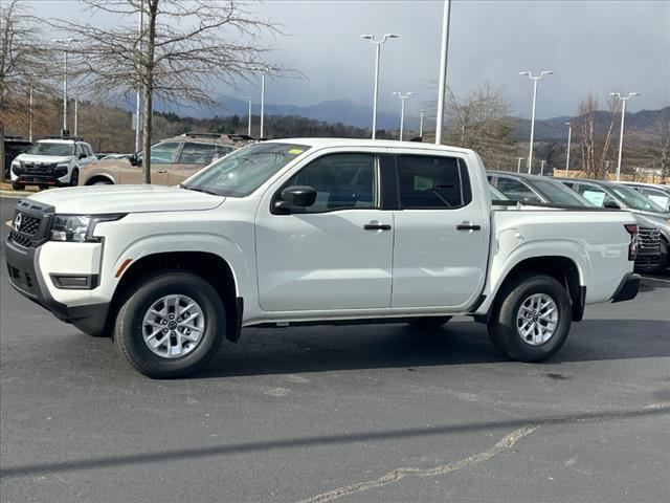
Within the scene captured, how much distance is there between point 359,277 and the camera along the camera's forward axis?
6426 mm

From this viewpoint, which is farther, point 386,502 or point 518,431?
point 518,431

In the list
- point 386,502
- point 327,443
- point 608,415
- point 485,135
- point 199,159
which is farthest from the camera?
point 485,135

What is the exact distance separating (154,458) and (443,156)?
383 centimetres

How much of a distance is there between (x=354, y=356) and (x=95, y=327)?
8.06 ft

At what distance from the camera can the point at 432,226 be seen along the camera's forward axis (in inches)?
263

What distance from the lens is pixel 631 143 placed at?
1917 inches

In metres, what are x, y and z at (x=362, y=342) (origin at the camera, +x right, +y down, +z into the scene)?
(0.28, 0.91, 7.80)

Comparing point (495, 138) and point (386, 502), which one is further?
point (495, 138)

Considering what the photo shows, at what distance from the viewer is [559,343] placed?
735 cm

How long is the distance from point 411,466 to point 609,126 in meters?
41.6

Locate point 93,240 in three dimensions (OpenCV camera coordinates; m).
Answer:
(-1.76, -0.08, 5.62)

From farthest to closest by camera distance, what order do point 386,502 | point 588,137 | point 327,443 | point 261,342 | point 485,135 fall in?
point 588,137
point 485,135
point 261,342
point 327,443
point 386,502

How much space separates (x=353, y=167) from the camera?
21.6ft

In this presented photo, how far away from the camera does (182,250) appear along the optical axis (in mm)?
5867

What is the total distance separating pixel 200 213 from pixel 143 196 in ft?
1.64

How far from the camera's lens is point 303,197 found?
593 cm

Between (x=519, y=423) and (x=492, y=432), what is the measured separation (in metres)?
0.32

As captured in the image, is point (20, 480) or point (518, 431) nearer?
point (20, 480)

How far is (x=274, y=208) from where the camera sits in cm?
611

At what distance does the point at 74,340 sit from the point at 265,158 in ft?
8.08

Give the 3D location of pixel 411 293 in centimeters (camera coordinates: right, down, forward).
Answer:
(66, 37, 665)

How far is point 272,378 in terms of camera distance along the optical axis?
6.28 m
